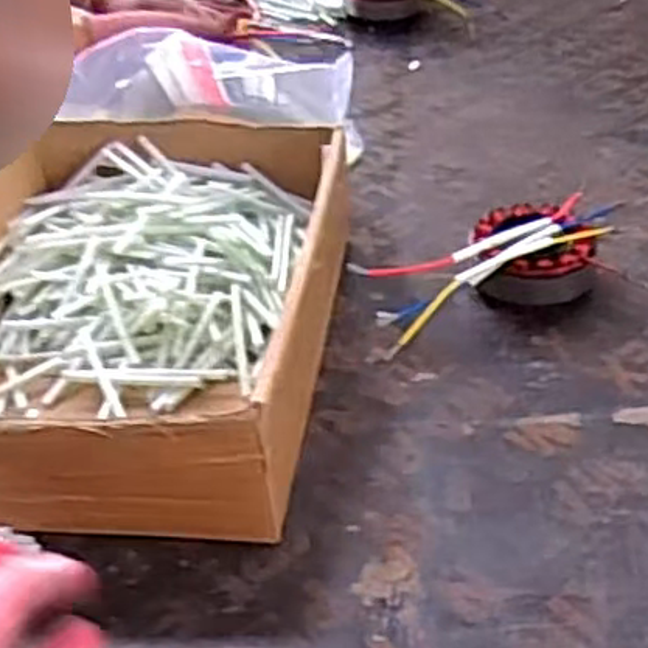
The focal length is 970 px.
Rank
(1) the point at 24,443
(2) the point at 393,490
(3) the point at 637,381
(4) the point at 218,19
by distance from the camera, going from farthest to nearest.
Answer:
(4) the point at 218,19 → (3) the point at 637,381 → (2) the point at 393,490 → (1) the point at 24,443

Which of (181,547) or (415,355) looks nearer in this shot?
(181,547)

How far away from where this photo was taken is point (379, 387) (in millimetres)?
594

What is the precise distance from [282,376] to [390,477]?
0.10m

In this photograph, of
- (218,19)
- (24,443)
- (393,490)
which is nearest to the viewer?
(24,443)

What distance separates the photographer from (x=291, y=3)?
3.635 feet

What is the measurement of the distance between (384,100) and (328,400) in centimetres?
42.6

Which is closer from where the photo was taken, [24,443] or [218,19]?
[24,443]

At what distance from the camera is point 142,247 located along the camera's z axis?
657mm

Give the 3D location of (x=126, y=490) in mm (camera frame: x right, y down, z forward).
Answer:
(-96, 82, 484)

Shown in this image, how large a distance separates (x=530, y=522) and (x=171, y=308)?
260 mm

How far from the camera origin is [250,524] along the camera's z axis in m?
0.49

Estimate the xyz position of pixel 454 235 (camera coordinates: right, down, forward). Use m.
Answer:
(0.098, -0.066, 0.728)

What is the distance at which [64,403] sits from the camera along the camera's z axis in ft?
1.95

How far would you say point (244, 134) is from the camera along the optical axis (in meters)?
0.73

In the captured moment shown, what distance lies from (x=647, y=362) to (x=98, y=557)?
13.54 inches

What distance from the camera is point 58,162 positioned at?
736mm

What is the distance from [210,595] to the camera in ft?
1.57

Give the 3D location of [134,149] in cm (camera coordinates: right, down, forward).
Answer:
(-13.3, -12.3, 71.0)

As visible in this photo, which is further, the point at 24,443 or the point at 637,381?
the point at 637,381

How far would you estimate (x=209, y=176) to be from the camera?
0.70 metres

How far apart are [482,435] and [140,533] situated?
196 millimetres

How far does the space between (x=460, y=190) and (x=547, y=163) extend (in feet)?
0.28
